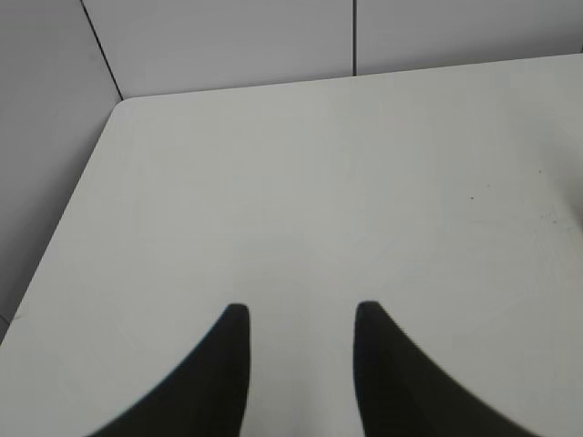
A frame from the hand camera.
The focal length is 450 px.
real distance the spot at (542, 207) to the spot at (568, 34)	41 cm.
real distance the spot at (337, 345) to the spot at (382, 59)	52 cm.
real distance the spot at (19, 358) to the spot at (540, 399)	48 cm.
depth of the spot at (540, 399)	37 cm.
